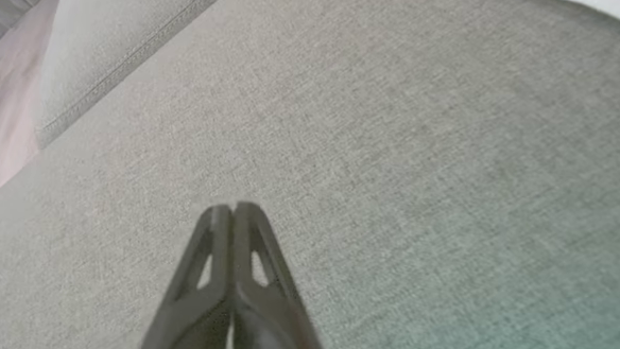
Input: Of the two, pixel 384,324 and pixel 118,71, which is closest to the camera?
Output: Pixel 384,324
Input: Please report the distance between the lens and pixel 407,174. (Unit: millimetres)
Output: 171 millimeters
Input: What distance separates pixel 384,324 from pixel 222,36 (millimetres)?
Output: 221 millimeters
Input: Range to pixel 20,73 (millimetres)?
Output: 2285 millimeters
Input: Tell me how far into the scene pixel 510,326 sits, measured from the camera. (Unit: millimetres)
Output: 132 millimeters
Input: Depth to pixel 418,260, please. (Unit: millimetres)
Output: 152 millimeters
